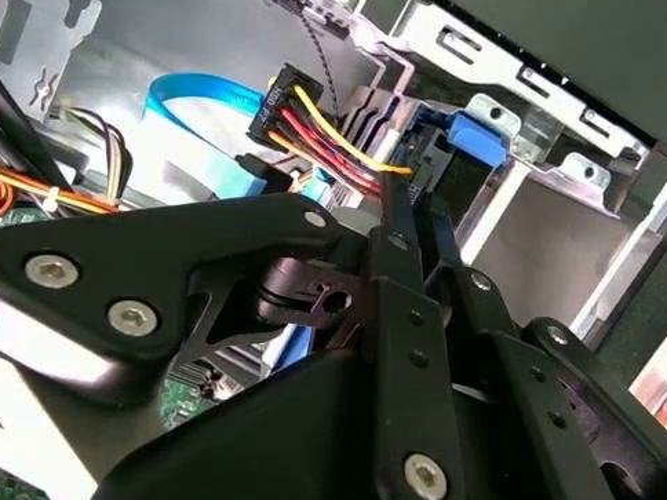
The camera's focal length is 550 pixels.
Can you tell how far the point at (319, 287) is from the camera? [metres] Reply in plain English. About 0.117 m from the camera.
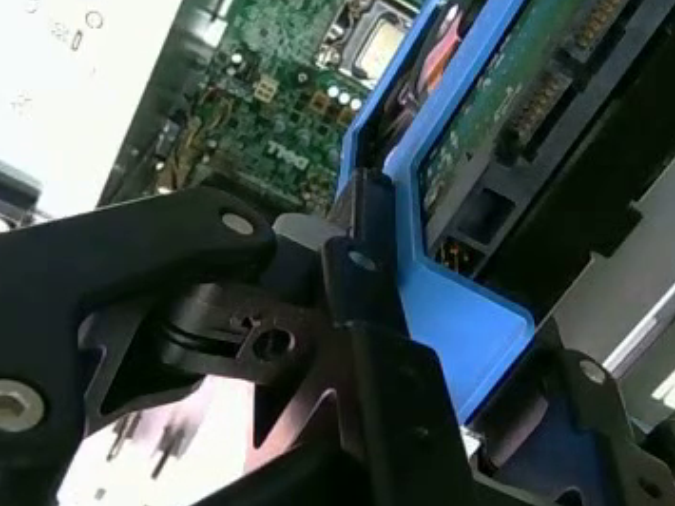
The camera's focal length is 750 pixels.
Can you tell how far the point at (527, 322) is from the camera? [metres] Reply in plain English. About 0.128 m from the camera.
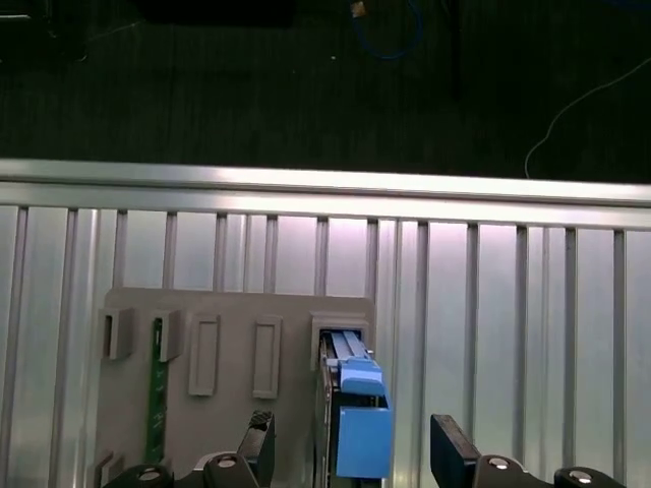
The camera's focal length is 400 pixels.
Can you tell how far the point at (125, 87) is from the camera? [metres] Reply in plain English. About 1.181 m from the camera.
